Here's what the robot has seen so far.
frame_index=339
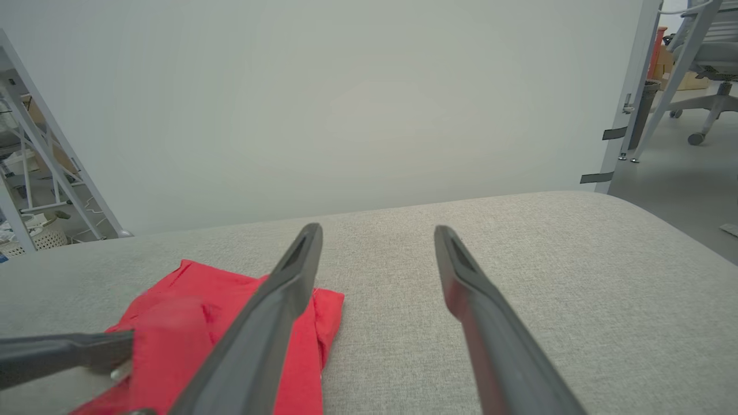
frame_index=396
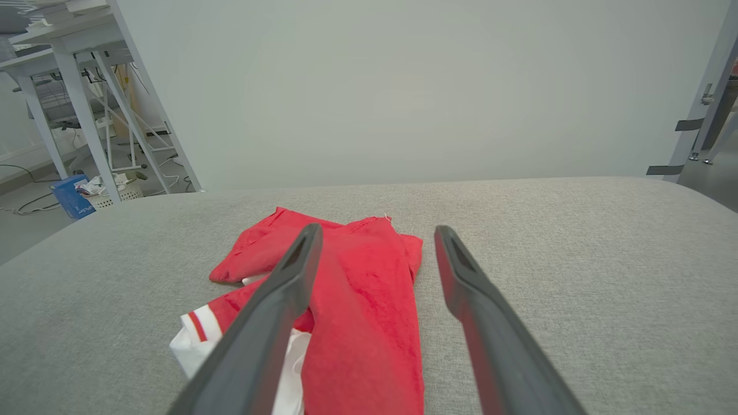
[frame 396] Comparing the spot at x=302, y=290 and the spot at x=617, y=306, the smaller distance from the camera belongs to the spot at x=302, y=290.
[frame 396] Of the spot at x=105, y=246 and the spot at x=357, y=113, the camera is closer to the spot at x=105, y=246.
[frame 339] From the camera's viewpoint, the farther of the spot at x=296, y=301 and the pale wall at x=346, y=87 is the pale wall at x=346, y=87.
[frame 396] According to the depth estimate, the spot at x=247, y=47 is 61.2 cm from the camera.
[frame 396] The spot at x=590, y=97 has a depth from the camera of 51.4 cm.
